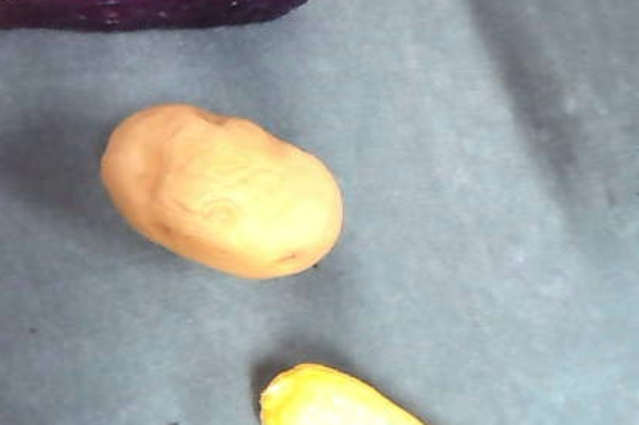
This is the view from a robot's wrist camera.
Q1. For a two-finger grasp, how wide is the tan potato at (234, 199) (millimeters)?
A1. That'd be about 59 millimeters.

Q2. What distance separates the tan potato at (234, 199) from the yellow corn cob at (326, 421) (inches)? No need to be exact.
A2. Roughly 4 inches in a straight line.

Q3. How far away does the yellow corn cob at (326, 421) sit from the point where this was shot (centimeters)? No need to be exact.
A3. Close to 27 centimeters.

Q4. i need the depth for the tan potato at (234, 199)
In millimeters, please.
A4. Maybe 262 millimeters.

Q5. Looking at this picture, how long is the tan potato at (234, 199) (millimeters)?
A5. close to 92 millimeters

